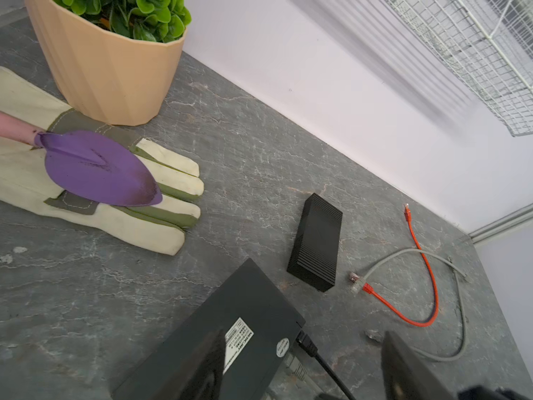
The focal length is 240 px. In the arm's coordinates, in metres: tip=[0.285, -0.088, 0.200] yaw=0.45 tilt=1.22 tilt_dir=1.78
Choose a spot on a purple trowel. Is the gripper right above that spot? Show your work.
Purple trowel: pixel (100, 171)
Spot straight below the gripper: (180, 389)
Gap right in the image ≈ -0.132 m
Gap up in the image ≈ 0.165 m
Image right, in the arm's axes = (cos(yaw), sin(yaw)) = (cos(0.45), sin(0.45)) = (0.900, 0.435)
Image up, in the arm's axes = (-sin(yaw), cos(yaw)) = (-0.435, 0.900)
Move = gap right × image right + gap up × image up = -0.132 × (0.900, 0.435) + 0.165 × (-0.435, 0.900) = (-0.191, 0.091) m
New position = tip + move = (0.285, -0.088) + (-0.191, 0.091) = (0.094, 0.003) m
Length of the move = √((-0.191)² + 0.091²) = 0.212 m
Lined up (within 0.02 m)? 0.212 ≥ 0.02, so no
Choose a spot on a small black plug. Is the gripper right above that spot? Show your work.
Small black plug: pixel (305, 343)
Spot straight below the gripper: (180, 389)
Gap right in the image ≈ 0.124 m
Gap up in the image ≈ 0.045 m
Image right, in the arm's axes = (cos(yaw), sin(yaw)) = (cos(0.45), sin(0.45)) = (0.900, 0.435)
Image up, in the arm's axes = (-sin(yaw), cos(yaw)) = (-0.435, 0.900)
Move = gap right × image right + gap up × image up = 0.124 × (0.900, 0.435) + 0.045 × (-0.435, 0.900) = (0.092, 0.094) m
New position = tip + move = (0.285, -0.088) + (0.092, 0.094) = (0.377, 0.006) m
Length of the move = √(0.092² + 0.094²) = 0.132 m
Lined up (within 0.02 m)? 0.132 ≥ 0.02, so no
